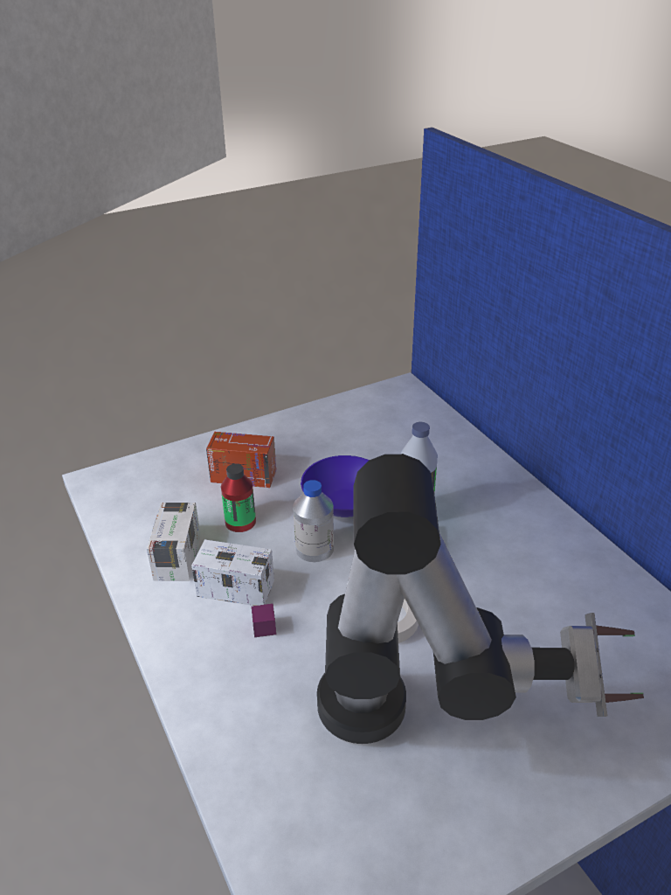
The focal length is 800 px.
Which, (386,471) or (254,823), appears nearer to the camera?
(386,471)

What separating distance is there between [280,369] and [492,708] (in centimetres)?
286.5

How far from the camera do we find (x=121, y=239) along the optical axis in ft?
16.628

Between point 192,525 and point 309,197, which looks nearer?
point 192,525

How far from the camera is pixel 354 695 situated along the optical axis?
41.40 inches

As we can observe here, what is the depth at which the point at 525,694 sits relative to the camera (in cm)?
116.4

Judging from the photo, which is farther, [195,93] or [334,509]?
[195,93]

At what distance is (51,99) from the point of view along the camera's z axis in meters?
4.803

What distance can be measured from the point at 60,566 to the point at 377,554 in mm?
2074

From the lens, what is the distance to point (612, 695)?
1.054 m

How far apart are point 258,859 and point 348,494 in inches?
27.75

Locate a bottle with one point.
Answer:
[314, 523]

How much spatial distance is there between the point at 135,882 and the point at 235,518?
102.6cm

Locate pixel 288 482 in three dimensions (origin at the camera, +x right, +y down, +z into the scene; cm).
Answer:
(-9.2, 7.0, 156.9)

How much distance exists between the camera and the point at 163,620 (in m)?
1.285

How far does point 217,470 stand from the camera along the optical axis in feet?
5.087

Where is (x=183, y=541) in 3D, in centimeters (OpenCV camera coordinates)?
(-25.2, 15.6, 132.4)

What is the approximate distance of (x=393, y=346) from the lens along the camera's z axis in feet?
12.829
